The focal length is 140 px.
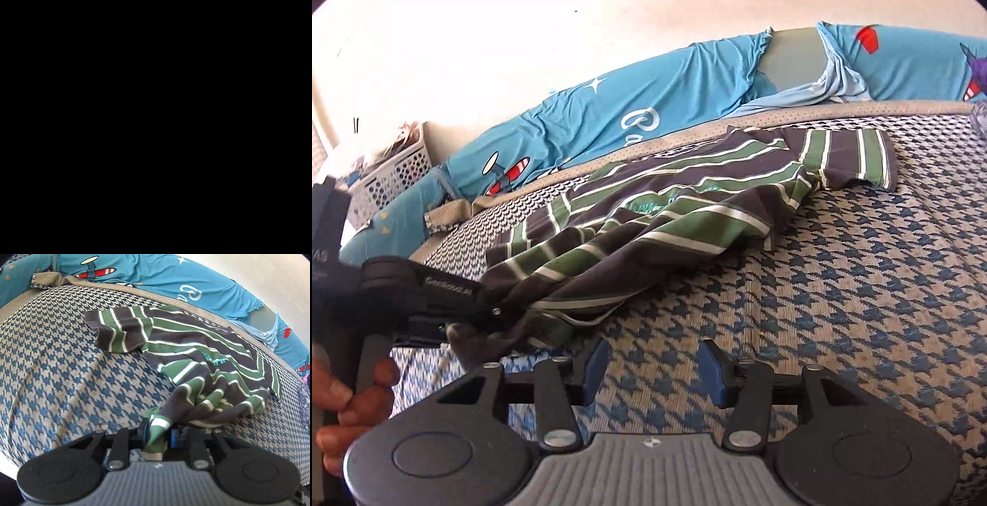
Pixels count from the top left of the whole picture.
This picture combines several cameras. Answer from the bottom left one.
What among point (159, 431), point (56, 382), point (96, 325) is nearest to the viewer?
point (159, 431)

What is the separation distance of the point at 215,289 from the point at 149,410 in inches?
18.09

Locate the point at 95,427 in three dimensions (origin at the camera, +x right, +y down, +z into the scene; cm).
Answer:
(-7.9, 4.9, 16.4)

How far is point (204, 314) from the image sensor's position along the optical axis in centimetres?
42.6

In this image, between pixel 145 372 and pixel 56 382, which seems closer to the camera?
pixel 56 382

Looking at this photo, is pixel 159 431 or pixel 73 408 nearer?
pixel 159 431

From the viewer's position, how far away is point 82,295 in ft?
1.047

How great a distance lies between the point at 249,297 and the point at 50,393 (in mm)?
641

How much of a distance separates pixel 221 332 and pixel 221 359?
135 millimetres

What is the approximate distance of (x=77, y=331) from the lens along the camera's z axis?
24.7 cm

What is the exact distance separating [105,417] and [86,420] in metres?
0.025

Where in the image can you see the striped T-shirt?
[203,362]

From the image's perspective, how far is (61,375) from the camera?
0.183m

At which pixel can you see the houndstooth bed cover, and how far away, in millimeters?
(63, 378), 184 millimeters

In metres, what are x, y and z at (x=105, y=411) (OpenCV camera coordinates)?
(-0.070, 0.031, 0.180)

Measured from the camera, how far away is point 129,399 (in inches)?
7.98

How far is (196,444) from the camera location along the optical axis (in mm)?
76

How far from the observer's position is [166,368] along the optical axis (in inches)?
8.90

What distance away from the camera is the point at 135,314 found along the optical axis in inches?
12.44
